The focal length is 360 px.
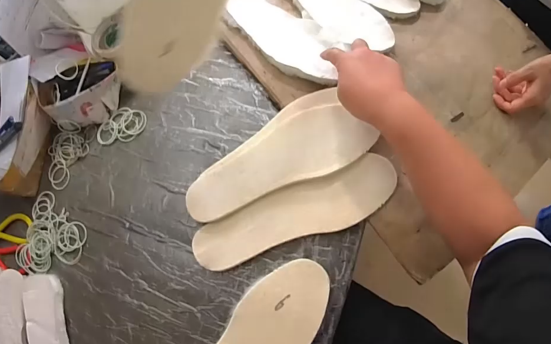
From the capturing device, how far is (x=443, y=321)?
1.561ft

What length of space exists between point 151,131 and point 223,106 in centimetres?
11.9

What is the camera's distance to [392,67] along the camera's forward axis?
38.8 centimetres

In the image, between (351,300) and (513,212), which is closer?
(513,212)

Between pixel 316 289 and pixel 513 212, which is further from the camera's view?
pixel 316 289

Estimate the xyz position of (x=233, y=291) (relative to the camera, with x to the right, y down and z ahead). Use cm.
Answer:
(-5.3, 15.3, 44.3)

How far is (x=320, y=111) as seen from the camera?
47.8 cm

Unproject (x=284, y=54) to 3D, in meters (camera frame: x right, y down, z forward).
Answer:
(0.014, -0.171, 0.514)

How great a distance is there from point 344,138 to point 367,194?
0.078 metres

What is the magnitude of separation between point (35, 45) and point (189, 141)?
0.364 m

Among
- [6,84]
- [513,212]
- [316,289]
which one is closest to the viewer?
[513,212]

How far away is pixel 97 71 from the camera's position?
523mm

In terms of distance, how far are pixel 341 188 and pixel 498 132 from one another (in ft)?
0.845

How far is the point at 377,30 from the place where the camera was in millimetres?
511

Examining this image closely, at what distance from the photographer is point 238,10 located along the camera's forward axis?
559 mm

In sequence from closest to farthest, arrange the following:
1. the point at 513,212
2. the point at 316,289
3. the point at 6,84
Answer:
1. the point at 513,212
2. the point at 316,289
3. the point at 6,84

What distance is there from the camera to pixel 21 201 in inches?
20.90

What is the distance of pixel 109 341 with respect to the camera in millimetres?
430

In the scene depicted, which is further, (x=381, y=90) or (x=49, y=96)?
(x=49, y=96)

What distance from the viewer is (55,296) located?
1.456 ft

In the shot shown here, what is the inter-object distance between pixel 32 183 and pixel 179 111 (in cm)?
28.6

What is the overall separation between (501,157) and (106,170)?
590mm

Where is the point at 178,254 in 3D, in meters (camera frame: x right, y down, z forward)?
(-0.130, 0.112, 0.468)
